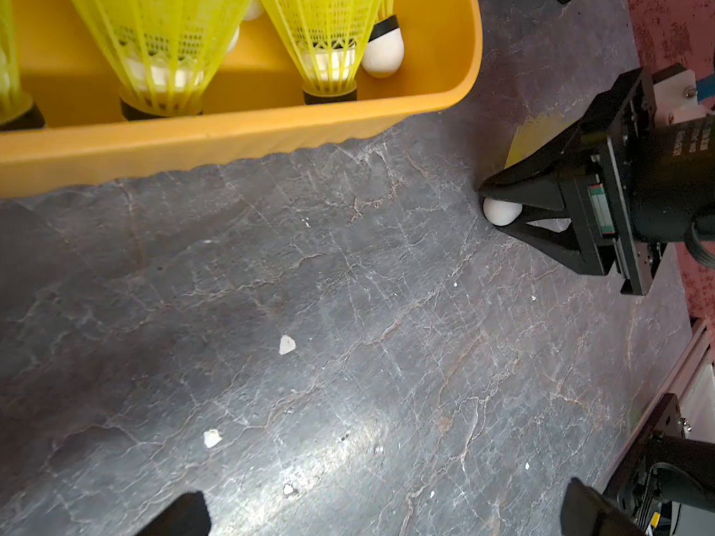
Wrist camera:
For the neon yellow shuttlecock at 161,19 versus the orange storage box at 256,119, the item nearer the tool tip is the orange storage box.
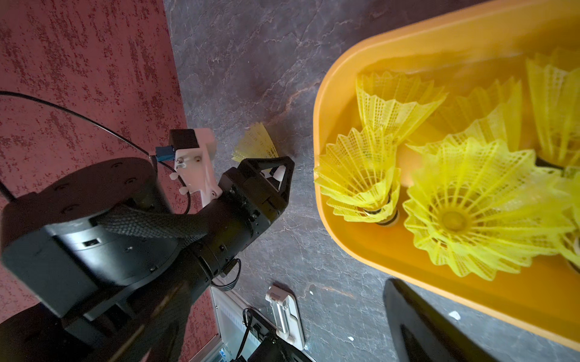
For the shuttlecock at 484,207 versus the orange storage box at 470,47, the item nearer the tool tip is the shuttlecock.
